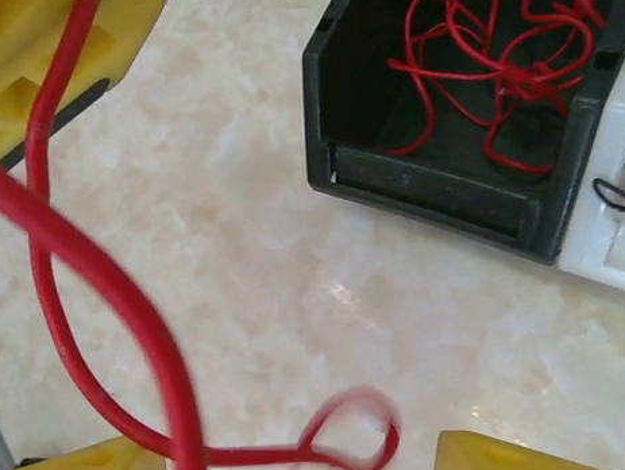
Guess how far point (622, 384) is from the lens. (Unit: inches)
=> 8.3 inches
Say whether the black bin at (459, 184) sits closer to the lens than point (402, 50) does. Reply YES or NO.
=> YES
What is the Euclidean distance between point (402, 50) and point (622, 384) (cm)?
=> 18.8 centimeters
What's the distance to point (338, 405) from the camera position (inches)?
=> 9.9 inches
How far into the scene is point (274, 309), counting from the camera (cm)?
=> 28.3 centimeters
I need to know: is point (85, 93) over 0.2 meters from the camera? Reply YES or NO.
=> NO
